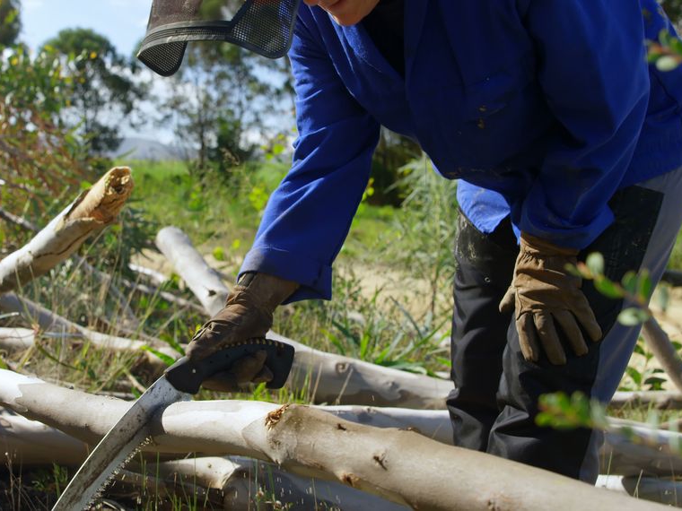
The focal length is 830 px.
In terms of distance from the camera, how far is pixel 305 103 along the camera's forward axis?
2.26 meters

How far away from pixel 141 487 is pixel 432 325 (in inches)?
80.7

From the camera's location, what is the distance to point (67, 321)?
12.0 feet

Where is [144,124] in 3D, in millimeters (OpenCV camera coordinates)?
(-4134, -2775, 17182)

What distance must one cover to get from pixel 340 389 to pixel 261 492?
97cm

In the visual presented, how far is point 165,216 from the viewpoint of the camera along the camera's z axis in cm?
652

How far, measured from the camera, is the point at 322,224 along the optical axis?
2.19 meters

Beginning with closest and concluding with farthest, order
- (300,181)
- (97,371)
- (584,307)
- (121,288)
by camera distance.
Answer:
(584,307) < (300,181) < (97,371) < (121,288)

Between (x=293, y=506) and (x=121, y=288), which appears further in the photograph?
(x=121, y=288)

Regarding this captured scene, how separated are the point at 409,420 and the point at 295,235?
945 mm

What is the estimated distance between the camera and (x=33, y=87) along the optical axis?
597 centimetres

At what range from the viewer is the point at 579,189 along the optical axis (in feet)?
5.95

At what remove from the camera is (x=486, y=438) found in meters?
2.34

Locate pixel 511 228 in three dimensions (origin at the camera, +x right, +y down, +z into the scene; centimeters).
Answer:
(45, -7, 224)

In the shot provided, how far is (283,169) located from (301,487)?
367 cm

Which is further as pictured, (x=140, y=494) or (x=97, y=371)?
(x=97, y=371)

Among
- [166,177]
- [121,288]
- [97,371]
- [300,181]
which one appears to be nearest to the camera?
[300,181]

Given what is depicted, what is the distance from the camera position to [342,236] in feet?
7.29

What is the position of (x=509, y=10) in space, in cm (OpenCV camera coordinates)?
(35, -51, 173)

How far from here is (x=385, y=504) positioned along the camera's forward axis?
7.83 feet

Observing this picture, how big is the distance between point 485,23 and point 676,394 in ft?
8.06

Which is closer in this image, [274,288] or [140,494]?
[274,288]

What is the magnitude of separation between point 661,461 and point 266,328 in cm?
150
